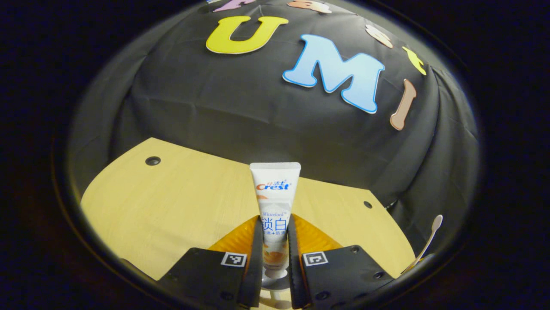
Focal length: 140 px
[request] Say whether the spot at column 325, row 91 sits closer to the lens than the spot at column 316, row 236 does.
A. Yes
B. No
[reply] B
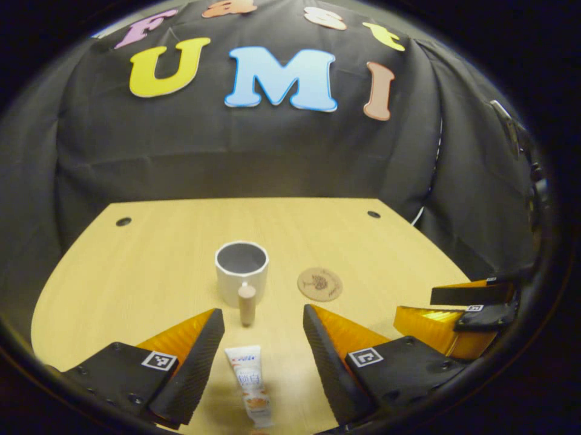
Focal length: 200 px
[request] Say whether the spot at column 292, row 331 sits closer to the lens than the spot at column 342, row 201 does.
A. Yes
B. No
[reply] A
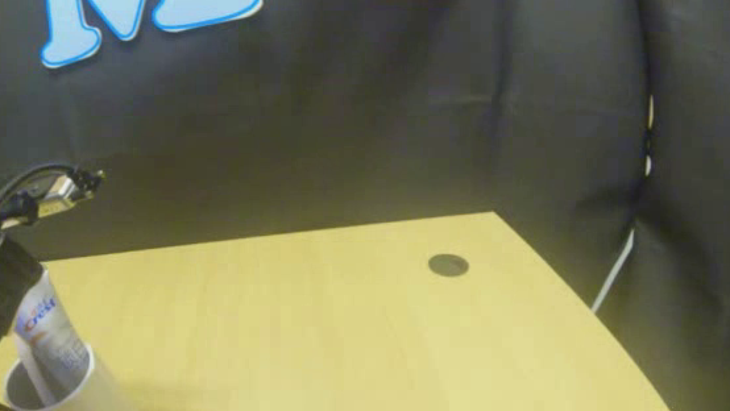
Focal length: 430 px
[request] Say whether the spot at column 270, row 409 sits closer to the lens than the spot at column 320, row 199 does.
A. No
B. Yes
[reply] B
